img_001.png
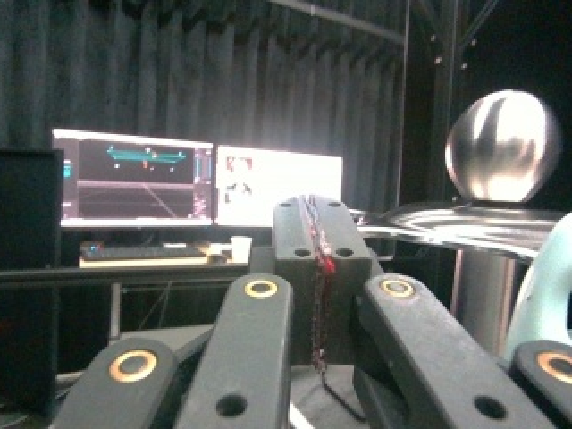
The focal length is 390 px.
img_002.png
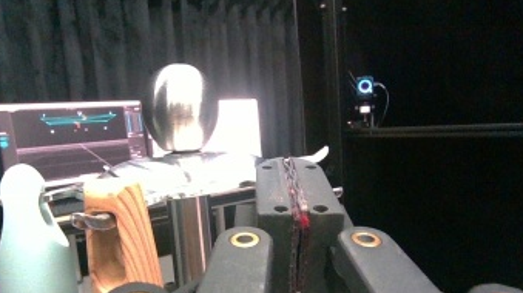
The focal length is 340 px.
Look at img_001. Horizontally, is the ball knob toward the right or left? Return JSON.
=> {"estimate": "right"}
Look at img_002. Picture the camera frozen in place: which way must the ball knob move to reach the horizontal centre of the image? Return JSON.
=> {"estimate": "right"}
